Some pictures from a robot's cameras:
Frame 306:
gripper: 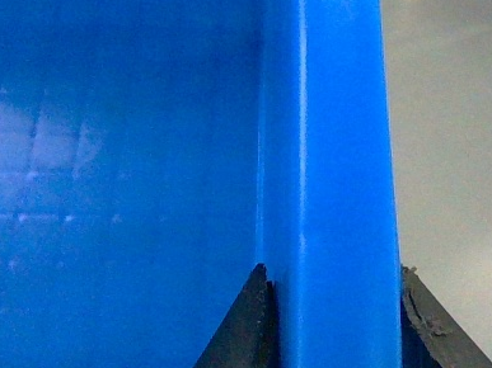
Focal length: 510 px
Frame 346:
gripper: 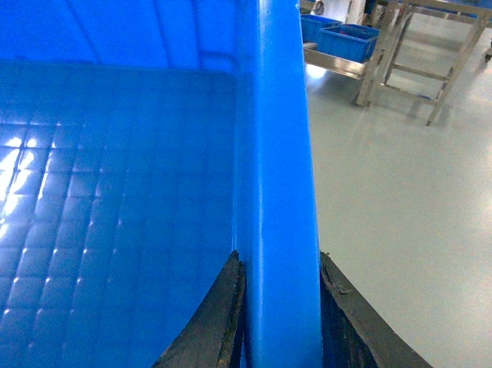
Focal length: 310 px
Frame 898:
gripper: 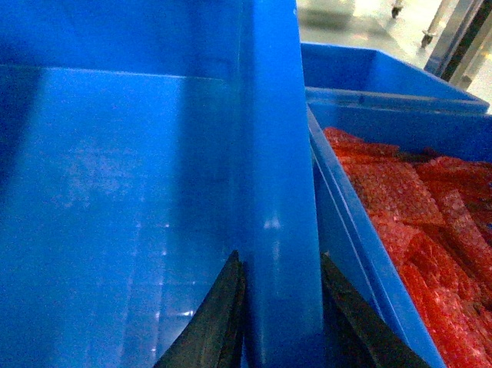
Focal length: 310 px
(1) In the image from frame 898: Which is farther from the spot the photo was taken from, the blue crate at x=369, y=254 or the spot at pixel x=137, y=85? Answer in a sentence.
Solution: Between the blue crate at x=369, y=254 and the spot at pixel x=137, y=85, the greater distance from the camera belongs to the spot at pixel x=137, y=85.
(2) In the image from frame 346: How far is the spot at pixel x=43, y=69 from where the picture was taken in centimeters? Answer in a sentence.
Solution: The spot at pixel x=43, y=69 appears at a camera distance of 27.4 cm.
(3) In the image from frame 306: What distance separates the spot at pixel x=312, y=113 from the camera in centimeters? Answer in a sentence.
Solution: The camera sees the spot at pixel x=312, y=113 at a depth of 8.0 cm.
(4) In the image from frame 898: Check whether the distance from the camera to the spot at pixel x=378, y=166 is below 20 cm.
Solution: no
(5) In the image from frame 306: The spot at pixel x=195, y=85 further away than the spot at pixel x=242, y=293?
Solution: yes
